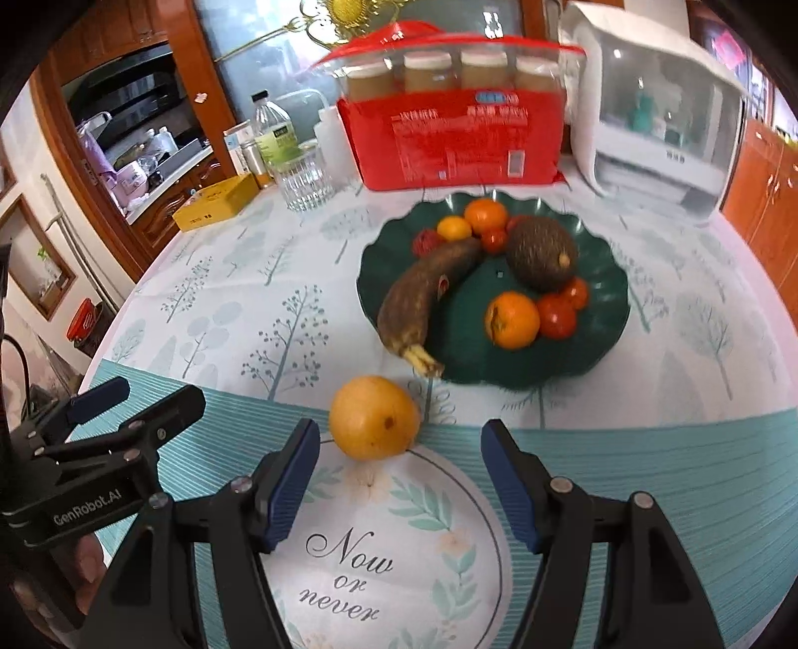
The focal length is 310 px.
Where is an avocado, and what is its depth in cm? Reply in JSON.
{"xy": [541, 253], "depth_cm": 19.7}
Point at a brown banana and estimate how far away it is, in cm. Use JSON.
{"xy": [403, 318], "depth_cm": 19.7}
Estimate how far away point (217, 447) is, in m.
0.213
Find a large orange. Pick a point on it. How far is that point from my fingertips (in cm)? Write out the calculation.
Where the fingertips would meet: at (402, 427), depth ≈ 12.9 cm
Large orange: at (511, 316), depth ≈ 19.4 cm
Forward = object depth − fingertip depth = 19.4 − 12.9 = 6.5 cm
Right of the fingertips ≈ 7.3 cm
Down from the fingertips ≈ -5.4 cm
Straight-line distance = √(forward² + right² + down²) = √(6.5² + 7.3² + (-5.4)²) = 11.2 cm
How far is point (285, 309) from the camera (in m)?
0.290
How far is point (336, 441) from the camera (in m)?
0.175
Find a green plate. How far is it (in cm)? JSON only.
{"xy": [458, 341], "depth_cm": 22.7}
